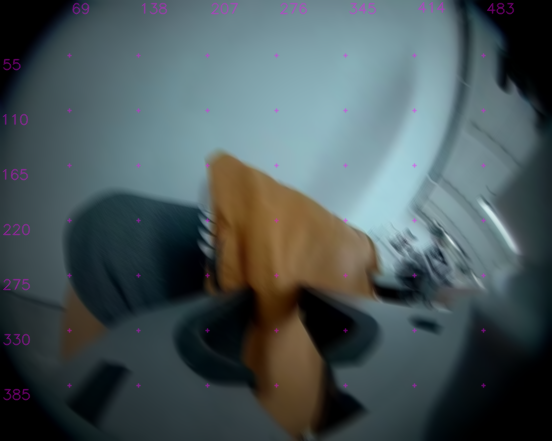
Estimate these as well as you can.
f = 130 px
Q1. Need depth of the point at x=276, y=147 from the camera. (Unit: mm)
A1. 168 mm

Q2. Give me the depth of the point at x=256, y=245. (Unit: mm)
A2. 95 mm

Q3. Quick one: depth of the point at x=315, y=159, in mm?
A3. 216 mm

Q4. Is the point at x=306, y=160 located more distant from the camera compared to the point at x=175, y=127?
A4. yes

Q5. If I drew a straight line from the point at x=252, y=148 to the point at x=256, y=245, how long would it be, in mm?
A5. 126 mm

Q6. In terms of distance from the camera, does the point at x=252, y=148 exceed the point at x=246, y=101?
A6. yes

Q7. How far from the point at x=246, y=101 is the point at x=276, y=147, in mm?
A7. 72 mm

